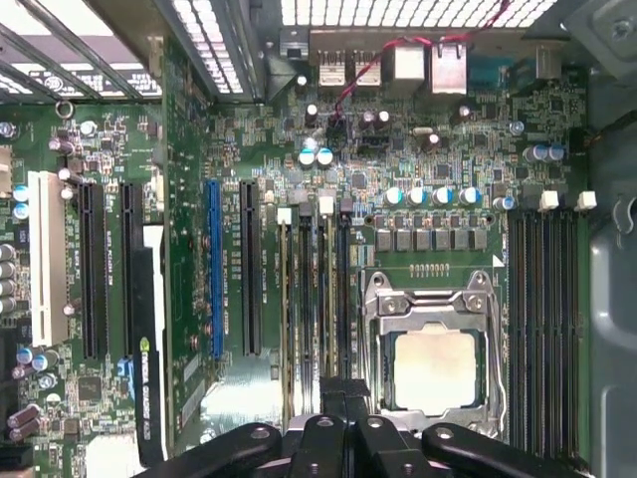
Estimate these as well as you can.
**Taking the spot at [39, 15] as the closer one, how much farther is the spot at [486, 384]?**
8 centimeters.

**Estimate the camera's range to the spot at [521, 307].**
21 centimeters.

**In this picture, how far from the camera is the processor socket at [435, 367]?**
21 centimeters.

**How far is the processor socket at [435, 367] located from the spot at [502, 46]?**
16 centimeters.

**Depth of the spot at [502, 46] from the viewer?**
19 centimeters.

